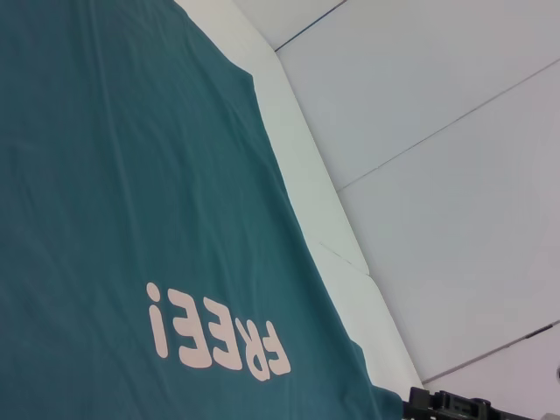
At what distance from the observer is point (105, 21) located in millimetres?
489

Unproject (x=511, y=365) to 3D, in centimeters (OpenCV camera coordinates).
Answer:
(35.2, 22.6, 79.9)

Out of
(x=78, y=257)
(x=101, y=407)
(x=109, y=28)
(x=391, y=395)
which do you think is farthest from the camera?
(x=391, y=395)

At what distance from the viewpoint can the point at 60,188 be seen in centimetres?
31.2

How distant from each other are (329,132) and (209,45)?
0.402 m

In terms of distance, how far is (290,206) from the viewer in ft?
2.259

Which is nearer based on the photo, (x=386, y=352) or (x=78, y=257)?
(x=78, y=257)

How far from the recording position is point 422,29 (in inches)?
40.15

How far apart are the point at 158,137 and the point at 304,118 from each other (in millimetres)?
691

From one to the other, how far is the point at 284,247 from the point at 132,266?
28.6 centimetres

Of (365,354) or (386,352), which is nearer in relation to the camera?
(365,354)

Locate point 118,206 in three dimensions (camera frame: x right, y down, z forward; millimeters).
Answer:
(-103, -5, 355)

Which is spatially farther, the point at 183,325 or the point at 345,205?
the point at 345,205

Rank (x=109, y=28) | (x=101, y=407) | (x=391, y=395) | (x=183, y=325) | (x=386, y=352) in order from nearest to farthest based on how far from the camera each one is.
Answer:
(x=101, y=407) → (x=183, y=325) → (x=109, y=28) → (x=391, y=395) → (x=386, y=352)

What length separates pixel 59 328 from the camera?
0.257 metres

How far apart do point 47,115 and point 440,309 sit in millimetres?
711

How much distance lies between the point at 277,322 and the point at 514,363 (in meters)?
0.487

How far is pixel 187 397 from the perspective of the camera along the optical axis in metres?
0.317

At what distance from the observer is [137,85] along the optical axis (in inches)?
18.86

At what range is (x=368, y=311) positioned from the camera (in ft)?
2.594

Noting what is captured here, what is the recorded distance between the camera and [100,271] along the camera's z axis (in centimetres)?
30.5

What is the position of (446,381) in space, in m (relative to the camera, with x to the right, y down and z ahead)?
(0.269, 0.261, 0.838)

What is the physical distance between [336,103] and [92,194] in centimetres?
81.7
